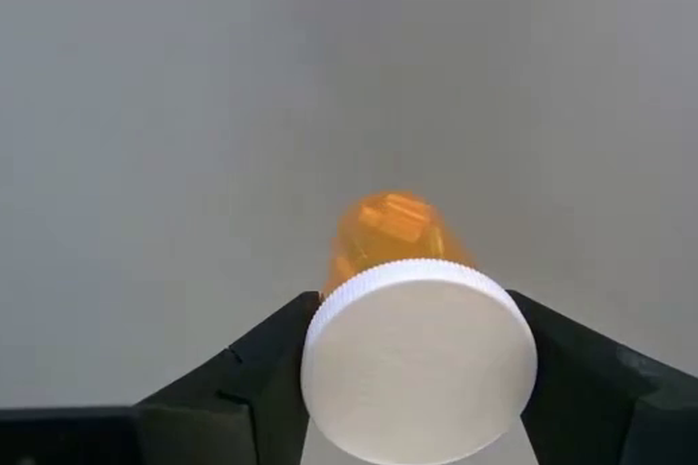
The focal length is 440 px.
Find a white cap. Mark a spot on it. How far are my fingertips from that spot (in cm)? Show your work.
Where the fingertips would meet: pixel (420, 315), depth ≈ 10.9 cm
White cap: pixel (421, 355), depth ≈ 8.1 cm
Ahead = object depth - fingertip depth = 8.1 - 10.9 = -2.8 cm
Right of the fingertips ≈ -0.3 cm
Down from the fingertips ≈ 0.3 cm
Total distance = √(ahead² + right² + down²) = √((-2.8)² + (-0.3)² + 0.3²) = 2.8 cm
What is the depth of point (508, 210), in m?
0.182
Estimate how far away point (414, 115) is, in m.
0.177
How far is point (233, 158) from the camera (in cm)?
18.8
